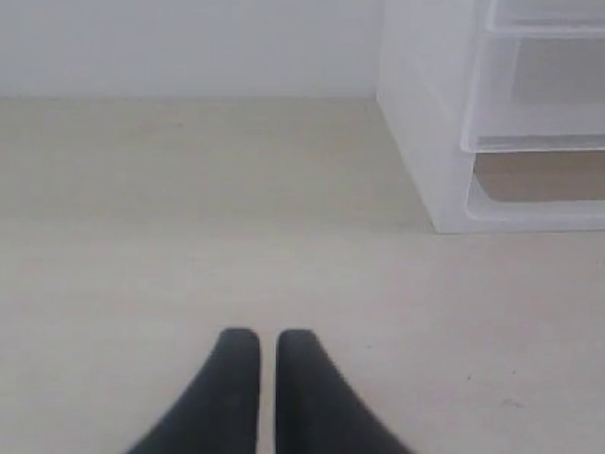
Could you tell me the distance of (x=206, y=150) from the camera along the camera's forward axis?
58.8 centimetres

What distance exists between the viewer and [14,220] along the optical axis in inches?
19.63

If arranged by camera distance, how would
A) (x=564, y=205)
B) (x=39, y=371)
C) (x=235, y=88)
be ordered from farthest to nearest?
(x=235, y=88) > (x=564, y=205) > (x=39, y=371)

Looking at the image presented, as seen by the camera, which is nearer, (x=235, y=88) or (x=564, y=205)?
(x=564, y=205)

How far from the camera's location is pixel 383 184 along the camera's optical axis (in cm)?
54.7

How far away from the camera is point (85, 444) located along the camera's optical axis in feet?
1.122

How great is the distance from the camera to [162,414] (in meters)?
0.357

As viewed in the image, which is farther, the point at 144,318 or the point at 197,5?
the point at 197,5

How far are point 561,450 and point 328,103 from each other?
396 mm

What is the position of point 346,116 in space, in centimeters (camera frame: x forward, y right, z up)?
(64.4, 3.9, 9.8)

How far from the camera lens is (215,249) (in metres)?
0.473

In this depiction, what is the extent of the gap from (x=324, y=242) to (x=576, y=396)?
0.587 feet

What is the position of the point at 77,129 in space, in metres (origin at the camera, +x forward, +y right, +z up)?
(0.615, -0.191, 0.083)

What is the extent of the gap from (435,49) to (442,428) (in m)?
0.243

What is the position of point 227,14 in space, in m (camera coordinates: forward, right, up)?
(0.607, -0.063, 0.179)

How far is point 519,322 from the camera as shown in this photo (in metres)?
0.421

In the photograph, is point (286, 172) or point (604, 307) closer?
point (604, 307)

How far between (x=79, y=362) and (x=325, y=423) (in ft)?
1.074

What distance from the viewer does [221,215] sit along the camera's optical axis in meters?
0.507

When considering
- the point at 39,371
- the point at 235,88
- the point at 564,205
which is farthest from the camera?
the point at 235,88

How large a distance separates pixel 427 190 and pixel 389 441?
17.36 inches

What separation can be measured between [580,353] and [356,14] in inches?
13.55

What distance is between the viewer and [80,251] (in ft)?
1.539
